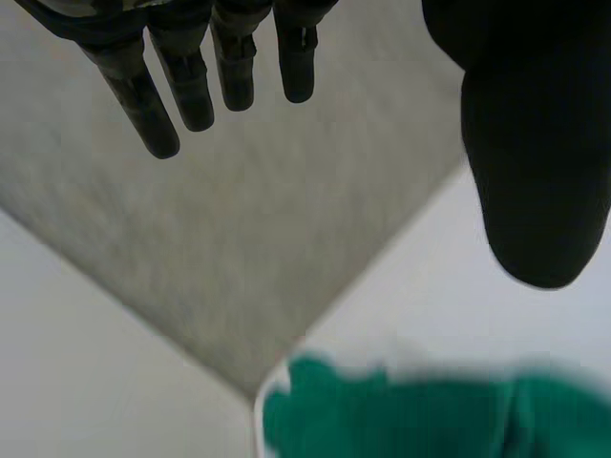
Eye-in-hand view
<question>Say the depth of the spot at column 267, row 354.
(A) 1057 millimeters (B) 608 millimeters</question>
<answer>B</answer>
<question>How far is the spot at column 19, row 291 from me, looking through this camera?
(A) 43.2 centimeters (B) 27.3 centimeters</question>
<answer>A</answer>
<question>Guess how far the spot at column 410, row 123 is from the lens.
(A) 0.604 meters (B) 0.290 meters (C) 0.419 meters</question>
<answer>A</answer>
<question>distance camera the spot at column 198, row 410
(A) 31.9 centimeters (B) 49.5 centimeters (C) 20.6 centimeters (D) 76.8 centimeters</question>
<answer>B</answer>
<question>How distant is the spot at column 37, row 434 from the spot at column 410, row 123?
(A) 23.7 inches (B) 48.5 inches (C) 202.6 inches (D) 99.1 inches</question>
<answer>A</answer>
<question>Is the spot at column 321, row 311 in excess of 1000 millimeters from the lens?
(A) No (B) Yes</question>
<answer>A</answer>
